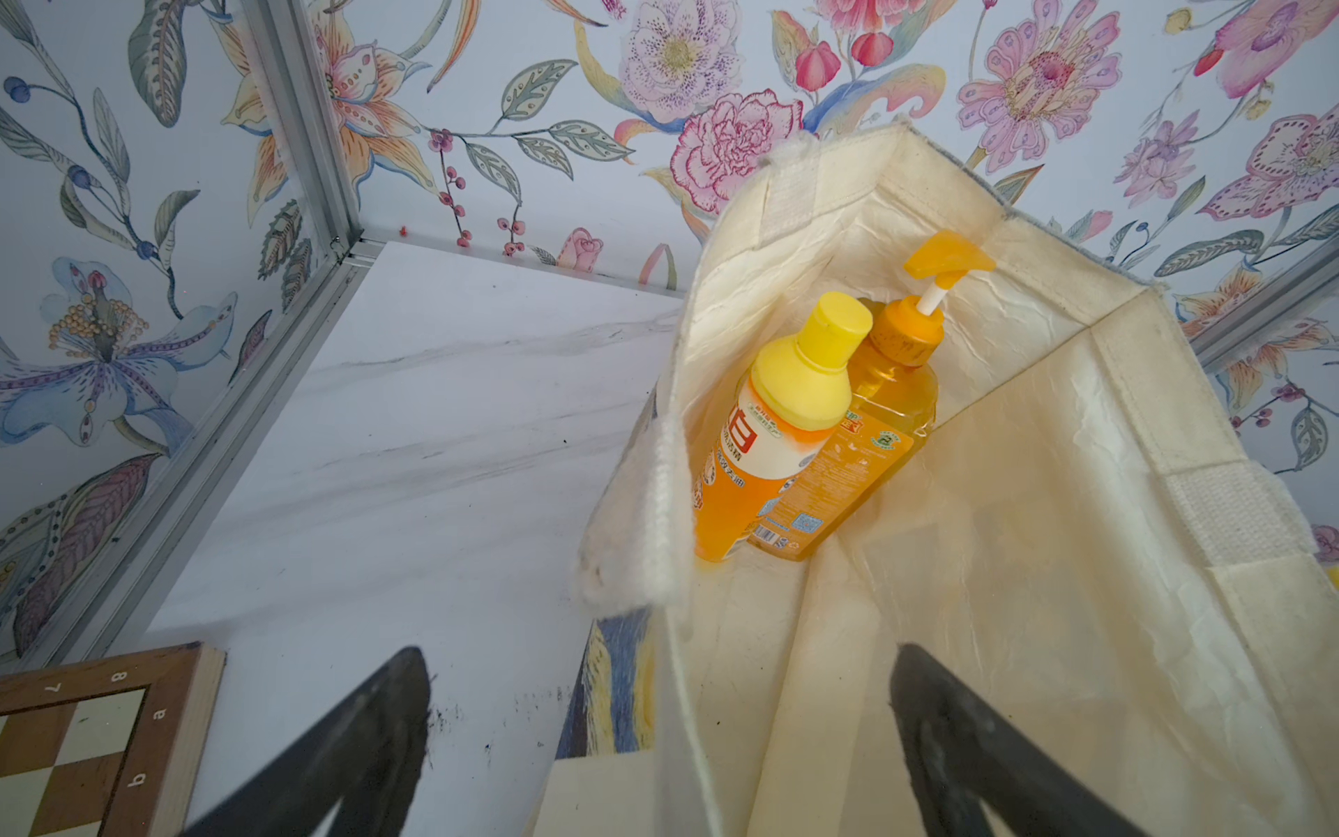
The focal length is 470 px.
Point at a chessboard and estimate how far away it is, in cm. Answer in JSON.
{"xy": [104, 725], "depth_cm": 23.0}
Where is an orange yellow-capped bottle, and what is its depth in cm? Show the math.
Pixel: (788, 411)
Endpoints: (735, 404), (818, 451)
Size in pixels = √((818 − 735)² + (451 − 404)²) = 95 px
Physical size ≈ 5.0 cm
Depth = focal length × physical size ÷ size in pixels = 470 × 5.0 ÷ 95 = 24.7 cm
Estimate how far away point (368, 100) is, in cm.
46.6
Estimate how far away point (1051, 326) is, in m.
0.240
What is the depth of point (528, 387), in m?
0.455
